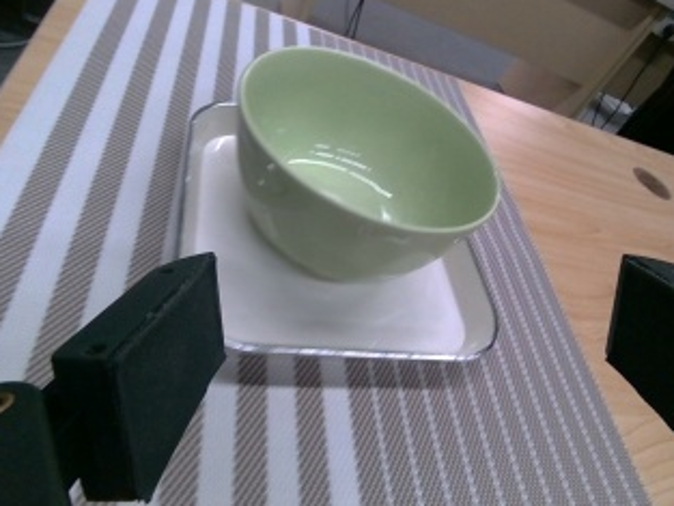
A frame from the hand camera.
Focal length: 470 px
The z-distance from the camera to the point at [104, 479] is 7 cm.
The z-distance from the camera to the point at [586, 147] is 47 cm.
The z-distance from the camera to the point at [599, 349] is 27 cm.
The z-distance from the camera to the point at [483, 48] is 256 cm.
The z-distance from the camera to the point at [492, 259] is 29 cm.
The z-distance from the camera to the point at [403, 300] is 24 cm.
